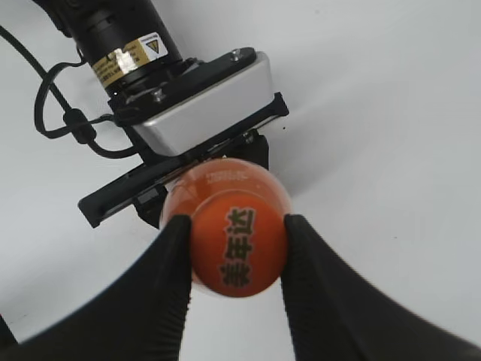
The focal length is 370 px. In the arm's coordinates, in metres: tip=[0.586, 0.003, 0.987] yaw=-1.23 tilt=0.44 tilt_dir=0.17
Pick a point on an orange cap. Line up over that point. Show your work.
Orange cap: pixel (239, 241)
Where the gripper would land: (239, 246)
Error right in the image ≈ -0.001 m
Error up in the image ≈ 0.005 m
Image right, in the arm's axes = (cos(yaw), sin(yaw)) = (cos(-1.23), sin(-1.23)) = (0.334, -0.942)
Image up, in the arm's axes = (-sin(yaw), cos(yaw)) = (0.942, 0.334)
Move = error right × image right + error up × image up = -0.001 × (0.334, -0.942) + 0.005 × (0.942, 0.334) = (0.004, 0.003) m
New position = tip + move = (0.586, 0.003) + (0.004, 0.003) = (0.590, 0.006) m
Distance to move = √(0.004² + 0.003²) = 0.005 m
Lined up to begin with (within 0.02 m)? 0.005 < 0.02, so yes
